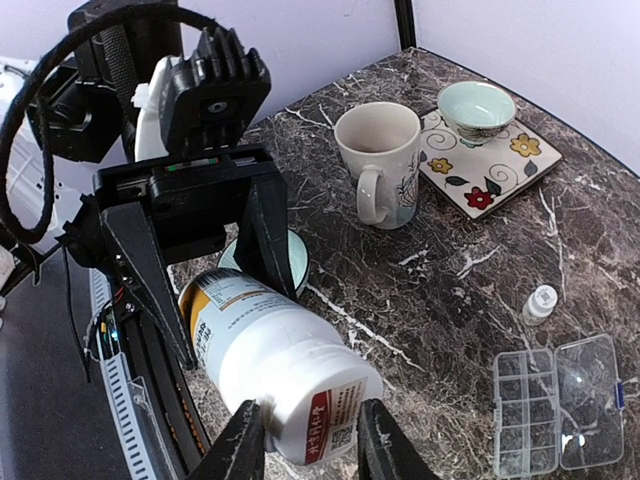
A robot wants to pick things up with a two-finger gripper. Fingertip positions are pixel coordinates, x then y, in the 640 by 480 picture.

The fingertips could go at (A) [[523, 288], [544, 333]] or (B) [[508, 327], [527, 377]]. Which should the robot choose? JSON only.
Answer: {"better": "A", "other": "misses"}

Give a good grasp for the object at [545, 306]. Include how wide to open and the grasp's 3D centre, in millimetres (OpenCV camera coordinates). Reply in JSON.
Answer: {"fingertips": [[519, 294], [552, 325]], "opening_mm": 50, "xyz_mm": [238, 73, 303]}

